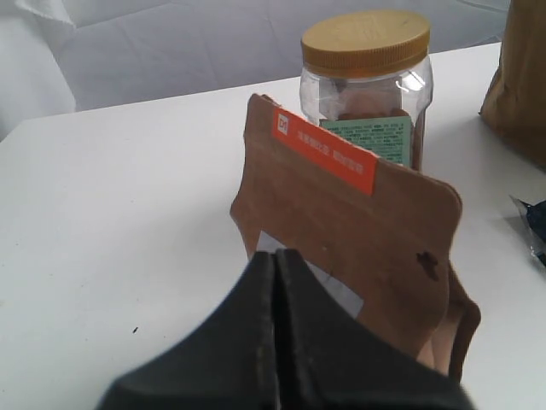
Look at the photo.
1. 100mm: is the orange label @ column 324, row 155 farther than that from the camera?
Yes.
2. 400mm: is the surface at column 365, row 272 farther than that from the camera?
No.
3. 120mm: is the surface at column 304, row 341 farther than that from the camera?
No.
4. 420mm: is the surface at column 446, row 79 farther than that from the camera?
Yes.
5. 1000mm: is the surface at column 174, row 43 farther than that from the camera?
No.
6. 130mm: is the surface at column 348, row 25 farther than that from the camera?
Yes.
